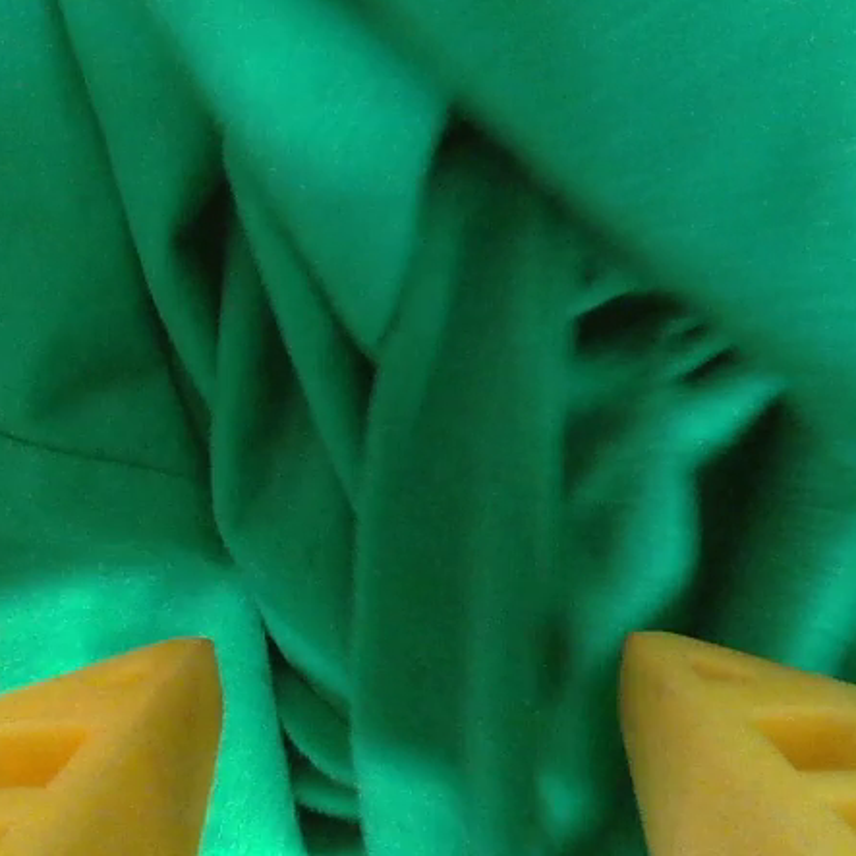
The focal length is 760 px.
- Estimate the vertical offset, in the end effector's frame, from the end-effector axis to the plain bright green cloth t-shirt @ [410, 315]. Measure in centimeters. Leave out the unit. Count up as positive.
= 4.0
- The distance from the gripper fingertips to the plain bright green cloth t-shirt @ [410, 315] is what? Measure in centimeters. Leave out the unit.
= 4.4
